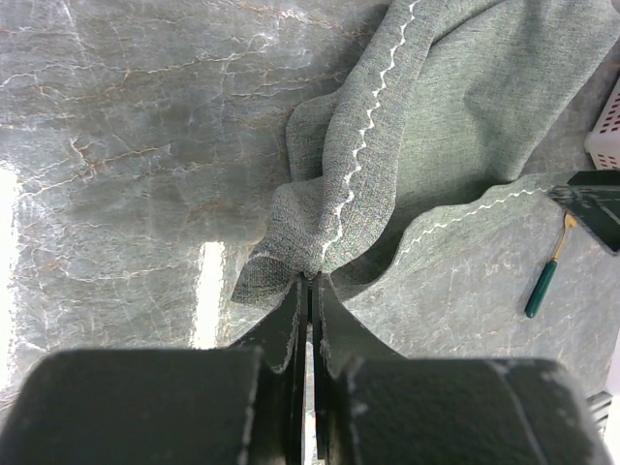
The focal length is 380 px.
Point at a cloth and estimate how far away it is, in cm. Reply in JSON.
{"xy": [500, 75], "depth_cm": 33.3}
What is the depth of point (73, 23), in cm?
19.0
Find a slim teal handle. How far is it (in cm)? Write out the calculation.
Position in the image: (541, 288)
Opposite edges: (528, 317), (552, 260)
Apparent span = sqrt((552 - 528)**2 + (317 - 260)**2) = 62 px
True span ~ 8.5 cm
Depth = focal length * true span / apparent span = 380 * 8.5 / 62 = 52.1 cm
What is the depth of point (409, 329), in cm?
37.8
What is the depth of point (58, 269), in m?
0.205
